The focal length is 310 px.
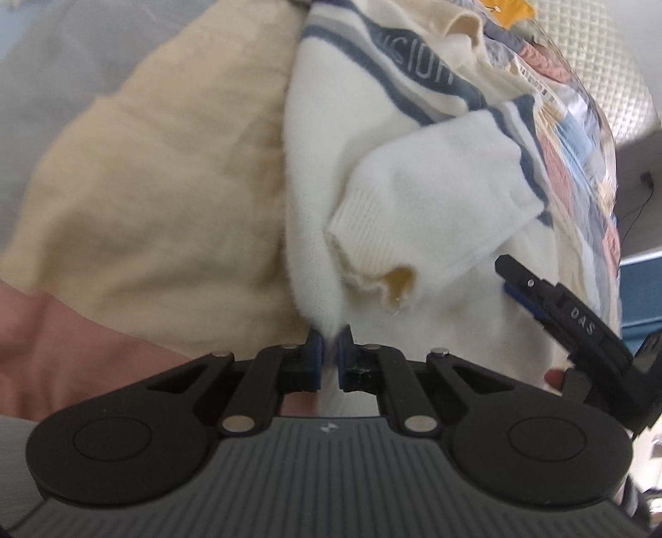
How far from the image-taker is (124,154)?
156 mm

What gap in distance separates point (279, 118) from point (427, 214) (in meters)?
0.141

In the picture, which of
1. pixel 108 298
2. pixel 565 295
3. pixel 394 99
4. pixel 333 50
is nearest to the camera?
pixel 108 298

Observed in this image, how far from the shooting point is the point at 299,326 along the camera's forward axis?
7.54 inches

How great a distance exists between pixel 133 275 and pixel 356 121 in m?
0.204

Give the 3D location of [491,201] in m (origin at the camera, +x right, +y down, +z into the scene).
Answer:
(0.167, -0.061, 0.290)

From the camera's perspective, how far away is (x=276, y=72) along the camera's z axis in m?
0.241

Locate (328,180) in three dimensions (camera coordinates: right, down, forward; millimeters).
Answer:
(-2, -52, 199)

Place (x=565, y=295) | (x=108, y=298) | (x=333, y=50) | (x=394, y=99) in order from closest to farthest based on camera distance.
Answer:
(x=108, y=298) → (x=565, y=295) → (x=333, y=50) → (x=394, y=99)

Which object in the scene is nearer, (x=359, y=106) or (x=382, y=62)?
(x=359, y=106)

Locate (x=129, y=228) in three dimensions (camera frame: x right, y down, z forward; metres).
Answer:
(-0.116, -0.018, 0.150)

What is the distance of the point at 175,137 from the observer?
0.603 feet

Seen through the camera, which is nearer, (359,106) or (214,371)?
(214,371)

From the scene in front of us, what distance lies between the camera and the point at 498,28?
592 mm

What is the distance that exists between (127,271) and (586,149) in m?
1.157

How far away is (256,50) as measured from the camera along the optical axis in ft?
0.787

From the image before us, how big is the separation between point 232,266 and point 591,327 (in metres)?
0.241

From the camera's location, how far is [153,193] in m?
0.162

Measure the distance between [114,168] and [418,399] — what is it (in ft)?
0.644

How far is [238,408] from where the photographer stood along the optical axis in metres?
0.065

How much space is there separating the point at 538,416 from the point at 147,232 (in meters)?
0.193

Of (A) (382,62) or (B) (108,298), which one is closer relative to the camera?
(B) (108,298)

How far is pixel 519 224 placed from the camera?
302mm
